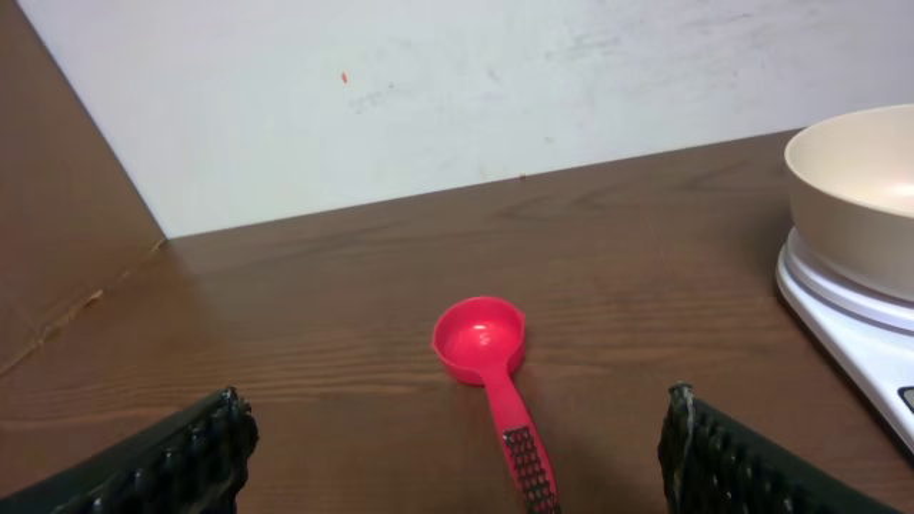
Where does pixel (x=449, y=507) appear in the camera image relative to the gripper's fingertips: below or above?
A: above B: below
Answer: B
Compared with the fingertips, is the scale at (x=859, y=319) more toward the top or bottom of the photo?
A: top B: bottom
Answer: A
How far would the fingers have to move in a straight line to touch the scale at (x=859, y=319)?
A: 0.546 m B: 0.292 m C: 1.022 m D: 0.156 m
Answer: B
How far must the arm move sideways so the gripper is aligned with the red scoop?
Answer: right: 0.014 m
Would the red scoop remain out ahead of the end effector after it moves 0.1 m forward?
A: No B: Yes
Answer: B
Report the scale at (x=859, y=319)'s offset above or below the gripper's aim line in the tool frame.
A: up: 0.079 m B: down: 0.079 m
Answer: B
